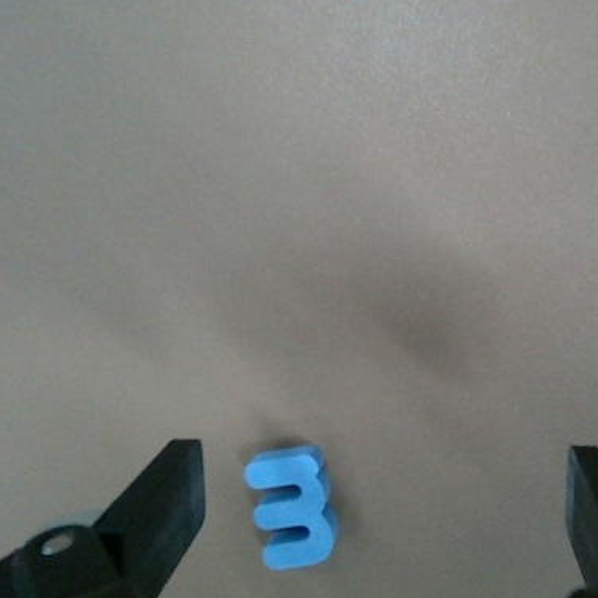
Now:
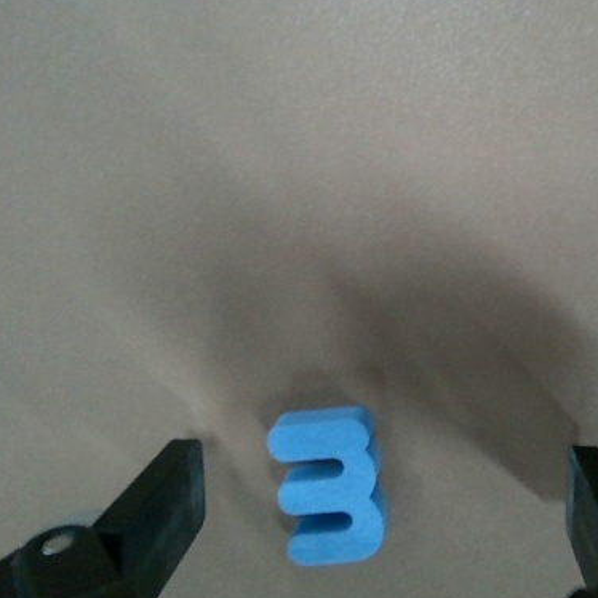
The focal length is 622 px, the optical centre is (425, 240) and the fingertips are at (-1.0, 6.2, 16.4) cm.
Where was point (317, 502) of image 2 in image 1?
[283, 519]
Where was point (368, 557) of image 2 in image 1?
[323, 561]
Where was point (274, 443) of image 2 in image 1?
[250, 475]
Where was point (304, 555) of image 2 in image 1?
[275, 561]
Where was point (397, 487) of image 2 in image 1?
[344, 505]
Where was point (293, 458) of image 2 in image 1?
[264, 486]
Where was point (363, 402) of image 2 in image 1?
[314, 440]
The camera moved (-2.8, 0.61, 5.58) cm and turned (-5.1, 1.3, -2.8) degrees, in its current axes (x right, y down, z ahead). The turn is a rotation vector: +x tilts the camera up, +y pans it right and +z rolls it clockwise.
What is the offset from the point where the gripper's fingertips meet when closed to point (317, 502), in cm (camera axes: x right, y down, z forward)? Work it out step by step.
Same point in image 1: (283, 519)
Lens distortion: small
With the camera's turn undone = (283, 519) rotated by (5.1, -1.3, 2.8) degrees = (261, 449)
Shift in x = 261 - 317 = -56 px
Pixels from centre = 261 - 425 = -164 px
Depth = (focal length * move right - pixels from centre * move ahead) / shift = (622 * (-2.8) - (-164) * 5.58) / (-56) = (-1741.6 - (-915.12)) / (-56) = -826.48 / (-56) = 14.8 cm
Right of the camera = (x - centre x) * depth / focal length = (317 - 425) * 14.8 / 622 = -2.6 cm
Down from the camera = (y - centre y) * depth / focal length = (502 - 240) * 14.8 / 622 = 6.2 cm
From the fingertips = (right, down, depth) - fingertips = (-2.6, 6.2, 14.8) - (-1.0, 6.2, 16.4) = (-1.6, 0.0, -1.6) cm
Between the fingers? yes
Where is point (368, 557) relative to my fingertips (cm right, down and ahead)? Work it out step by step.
Same point in image 1: (323, 561)
Lens distortion: small
With the camera's turn undone = (323, 561) rotated by (5.1, -1.3, 2.8) degrees = (299, 490)
Shift in x = 299 - 368 = -69 px
Pixels from centre = 299 - 425 = -126 px
Depth = (focal length * move right - pixels from centre * move ahead) / shift = (622 * (-2.8) - (-126) * 5.58) / (-69) = (-1741.6 - (-703.08)) / (-69) = -1038.52 / (-69) = 15.1 cm
Right of the camera = (x - centre x) * depth / focal length = (368 - 425) * 15.1 / 622 = -1.4 cm
Down from the camera = (y - centre y) * depth / focal length = (557 - 240) * 15.1 / 622 = 7.7 cm
From the fingertips = (right, down, depth) - fingertips = (-1.4, 7.7, 15.1) - (-1.0, 6.2, 16.4) = (-0.4, 1.5, -1.3) cm
Between the fingers? maybe
